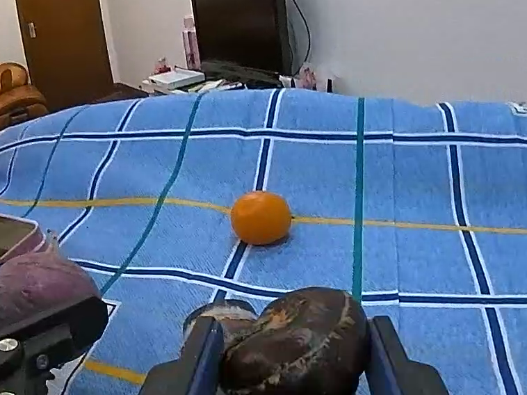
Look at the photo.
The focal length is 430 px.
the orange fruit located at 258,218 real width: 1.6 in
